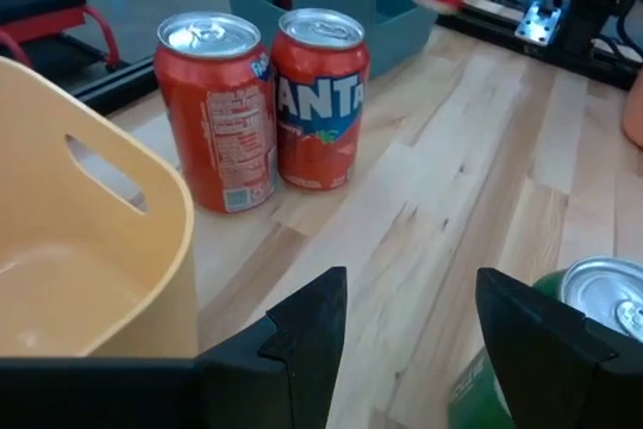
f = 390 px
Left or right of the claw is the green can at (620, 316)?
right

